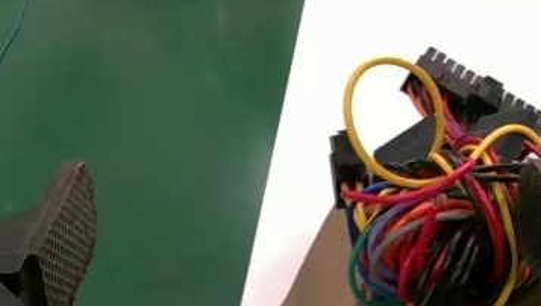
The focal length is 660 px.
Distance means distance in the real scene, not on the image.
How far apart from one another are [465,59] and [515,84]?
5.7 centimetres

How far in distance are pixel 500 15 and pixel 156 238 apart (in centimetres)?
103.8

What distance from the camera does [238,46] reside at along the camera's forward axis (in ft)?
6.54

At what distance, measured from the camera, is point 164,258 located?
1502 millimetres

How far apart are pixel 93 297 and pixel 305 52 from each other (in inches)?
38.02

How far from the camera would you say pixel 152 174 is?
168.1 centimetres

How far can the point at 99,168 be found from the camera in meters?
1.72

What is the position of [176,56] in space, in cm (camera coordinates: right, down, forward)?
(-28.5, -29.1, 199.5)

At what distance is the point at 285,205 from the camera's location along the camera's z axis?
563mm

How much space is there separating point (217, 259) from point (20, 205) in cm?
55.7

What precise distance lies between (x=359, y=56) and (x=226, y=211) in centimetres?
93.1

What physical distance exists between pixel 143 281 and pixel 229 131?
1.566 feet

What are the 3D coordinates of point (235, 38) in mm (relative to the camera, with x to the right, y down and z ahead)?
(-108, -350, 2018)

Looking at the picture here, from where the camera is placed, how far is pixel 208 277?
4.773ft

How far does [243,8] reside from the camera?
6.961 feet

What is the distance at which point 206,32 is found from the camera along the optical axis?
2.06 meters

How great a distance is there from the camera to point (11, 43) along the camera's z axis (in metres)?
2.18

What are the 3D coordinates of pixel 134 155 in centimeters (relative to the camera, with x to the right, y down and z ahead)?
(-35.9, 0.6, 173.4)
